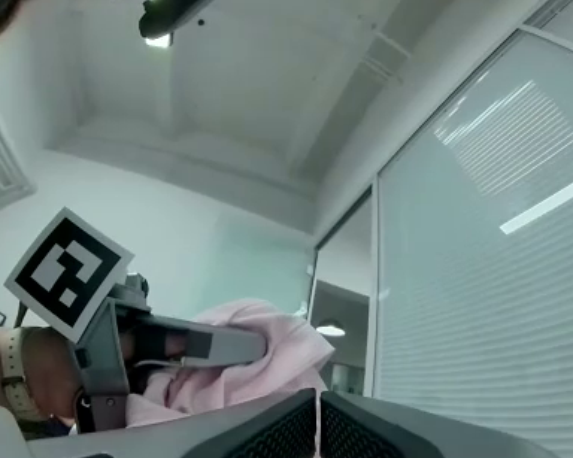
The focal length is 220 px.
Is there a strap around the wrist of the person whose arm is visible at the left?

Yes, a light-coloured strap is visible around the wrist.

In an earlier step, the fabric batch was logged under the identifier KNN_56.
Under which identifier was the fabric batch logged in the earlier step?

The fabric batch was logged under the identifier KNN_56.

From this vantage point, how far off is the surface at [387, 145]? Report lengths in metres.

Approximately 1.38 meters

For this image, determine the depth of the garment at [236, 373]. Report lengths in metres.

Approximately 0.16 meters

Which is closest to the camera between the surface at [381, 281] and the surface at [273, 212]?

The surface at [381, 281]

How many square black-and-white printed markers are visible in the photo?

One marker

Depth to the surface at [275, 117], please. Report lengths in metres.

Approximately 2.42 meters

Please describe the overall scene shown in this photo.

The photo looks upward in an indoor room with pale walls, a white ceiling and glass panels with blinds on the right. At the lower left, a hand-held gripper bearing a black-and-white marker is next to pink fabric. Dark, textured gripper fingers are visible along the bottom edge.

